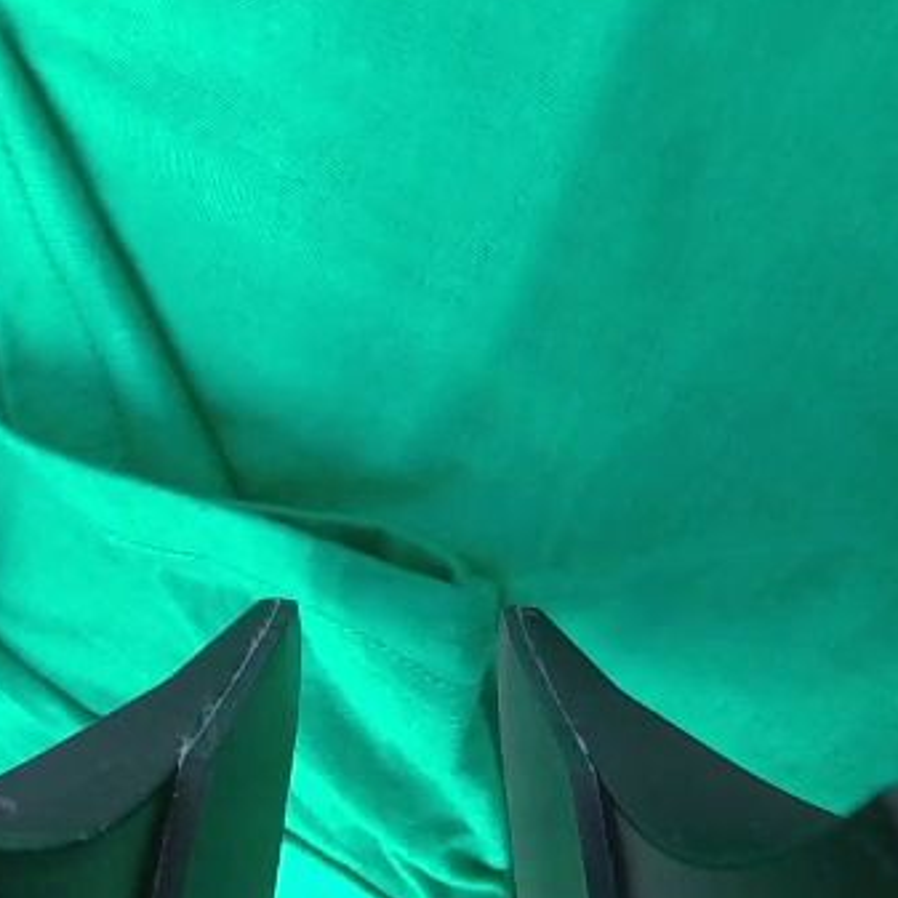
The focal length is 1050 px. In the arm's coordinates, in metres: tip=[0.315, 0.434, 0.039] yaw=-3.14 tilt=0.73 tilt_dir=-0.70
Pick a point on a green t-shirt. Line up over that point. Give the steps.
Green t-shirt: pixel (718, 259)
Going straight down, the gripper lands at: (437, 589)
Offset right in the image ≈ 0.034 m
Offset up in the image ≈ 0.053 m
Image right, in the arm's axes = (cos(yaw), sin(yaw)) = (cos(-3.14), sin(-3.14)) = (-1.000, -0.002)
Image up, in the arm's axes = (-sin(yaw), cos(yaw)) = (0.002, -1.000)
Move = offset right · image right + offset up · image up = 0.034 · (-1.000, -0.002) + 0.053 · (0.002, -1.000) = (-0.034, -0.053) m
Goal = tip + move = (0.315, 0.434) + (-0.034, -0.053) = (0.281, 0.381) m
Length of the move = √((-0.034)² + (-0.053)²) = 0.063 m
Lined up before the move (within 0.02 m)? 0.063 ≥ 0.02, so no
